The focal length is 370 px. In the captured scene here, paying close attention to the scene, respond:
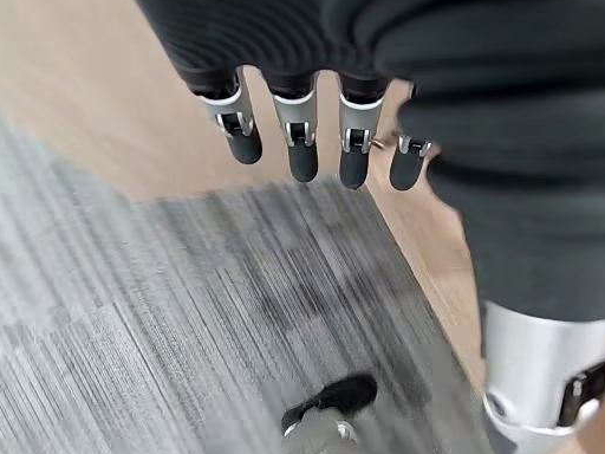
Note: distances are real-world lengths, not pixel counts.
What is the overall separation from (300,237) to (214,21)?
0.63 m

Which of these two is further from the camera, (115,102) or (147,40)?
(115,102)

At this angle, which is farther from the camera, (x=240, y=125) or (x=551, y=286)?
(x=240, y=125)

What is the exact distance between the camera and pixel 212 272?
0.68 meters

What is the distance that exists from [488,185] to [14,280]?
786 mm

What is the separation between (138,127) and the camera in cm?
43.7

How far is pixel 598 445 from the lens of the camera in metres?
0.60

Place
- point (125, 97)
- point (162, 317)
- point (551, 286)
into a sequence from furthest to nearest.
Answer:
point (162, 317), point (125, 97), point (551, 286)

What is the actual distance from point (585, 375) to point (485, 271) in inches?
1.06

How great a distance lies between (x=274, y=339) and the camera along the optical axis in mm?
659

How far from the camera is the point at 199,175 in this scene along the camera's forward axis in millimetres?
606

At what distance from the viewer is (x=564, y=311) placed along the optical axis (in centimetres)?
5.8

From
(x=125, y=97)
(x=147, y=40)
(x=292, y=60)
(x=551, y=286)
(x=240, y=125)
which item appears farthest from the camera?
(x=125, y=97)

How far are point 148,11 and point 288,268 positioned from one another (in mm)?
620

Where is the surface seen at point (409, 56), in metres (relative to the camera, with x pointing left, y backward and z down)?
(-0.016, -0.059, -0.026)

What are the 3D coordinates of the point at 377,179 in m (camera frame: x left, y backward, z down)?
(-0.140, -0.692, -0.088)

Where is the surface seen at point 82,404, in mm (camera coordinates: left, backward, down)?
(366, -614, 297)

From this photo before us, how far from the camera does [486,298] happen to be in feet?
0.23

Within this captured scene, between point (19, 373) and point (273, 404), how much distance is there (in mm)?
419

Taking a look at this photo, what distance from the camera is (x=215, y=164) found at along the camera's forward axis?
1.892 feet

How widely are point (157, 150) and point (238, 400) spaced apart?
42.7 cm

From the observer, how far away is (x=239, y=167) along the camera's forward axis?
606 millimetres

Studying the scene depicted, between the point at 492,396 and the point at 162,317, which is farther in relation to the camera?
the point at 162,317
